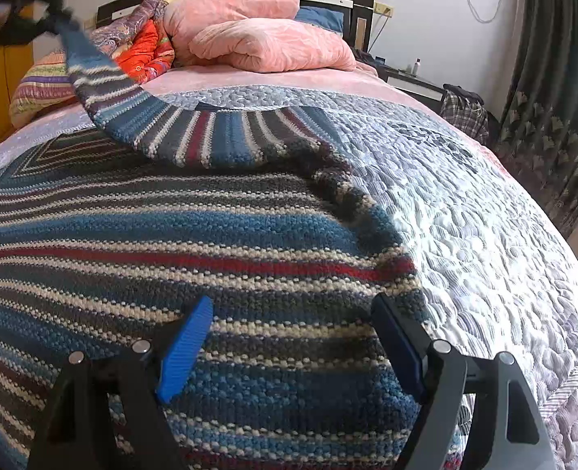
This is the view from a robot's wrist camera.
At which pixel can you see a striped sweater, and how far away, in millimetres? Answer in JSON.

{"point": [217, 227], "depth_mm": 169}

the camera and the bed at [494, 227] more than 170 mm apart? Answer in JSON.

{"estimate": true}

